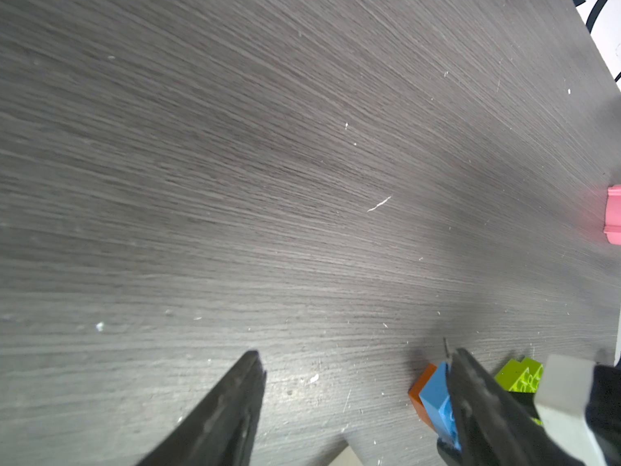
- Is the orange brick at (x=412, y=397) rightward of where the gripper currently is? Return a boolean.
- True
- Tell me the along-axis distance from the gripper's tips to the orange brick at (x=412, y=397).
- 2.7 in
